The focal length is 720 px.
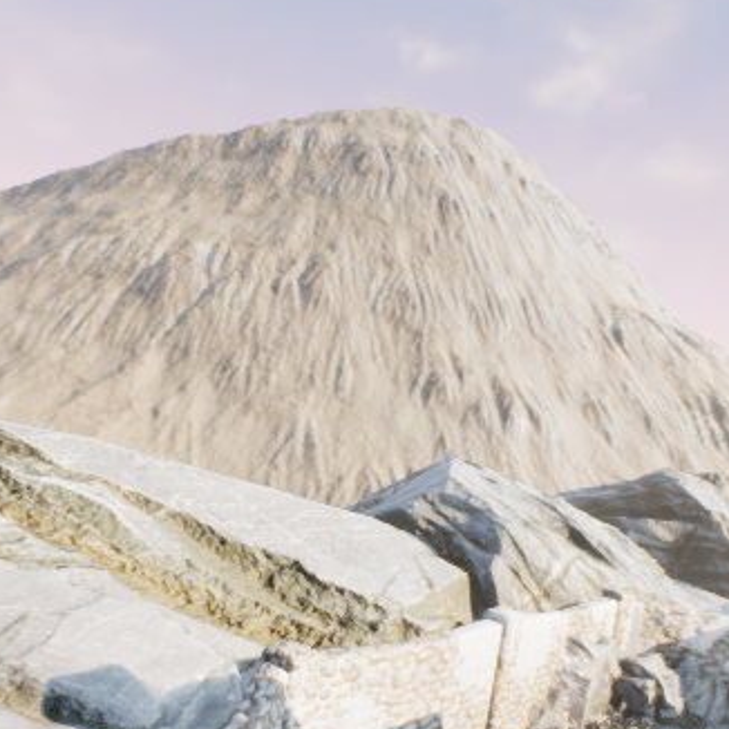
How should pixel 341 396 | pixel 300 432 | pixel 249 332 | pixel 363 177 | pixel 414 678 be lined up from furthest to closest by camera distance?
pixel 363 177
pixel 249 332
pixel 341 396
pixel 300 432
pixel 414 678

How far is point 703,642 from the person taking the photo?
1974 cm

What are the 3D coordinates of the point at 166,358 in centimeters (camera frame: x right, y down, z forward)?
(-1529, -7, 5632)

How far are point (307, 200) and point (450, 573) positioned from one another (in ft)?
212

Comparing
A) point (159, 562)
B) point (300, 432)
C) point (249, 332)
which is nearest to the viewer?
point (159, 562)

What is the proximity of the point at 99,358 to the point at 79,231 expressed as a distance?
24242 mm

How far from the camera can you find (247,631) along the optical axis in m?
14.2

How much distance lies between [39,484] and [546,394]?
165 feet

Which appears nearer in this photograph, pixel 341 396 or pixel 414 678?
pixel 414 678

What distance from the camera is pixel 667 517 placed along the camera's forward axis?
3401 cm

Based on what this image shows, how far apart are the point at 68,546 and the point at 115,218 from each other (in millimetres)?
69227

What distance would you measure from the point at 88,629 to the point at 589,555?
17.8 m

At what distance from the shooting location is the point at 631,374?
217ft

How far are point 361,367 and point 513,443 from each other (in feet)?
43.8

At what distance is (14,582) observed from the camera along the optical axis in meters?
9.19

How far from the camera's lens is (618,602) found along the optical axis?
63.6ft

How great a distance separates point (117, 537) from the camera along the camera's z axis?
46.2ft

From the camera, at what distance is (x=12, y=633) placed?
27.7 ft

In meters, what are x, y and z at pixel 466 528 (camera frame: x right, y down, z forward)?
(3.12, 5.07, 21.29)

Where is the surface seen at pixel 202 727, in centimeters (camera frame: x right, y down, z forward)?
(-209, 468, 850)

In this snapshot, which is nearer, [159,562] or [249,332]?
[159,562]

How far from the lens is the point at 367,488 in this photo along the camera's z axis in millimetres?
45105

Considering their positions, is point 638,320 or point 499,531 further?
point 638,320
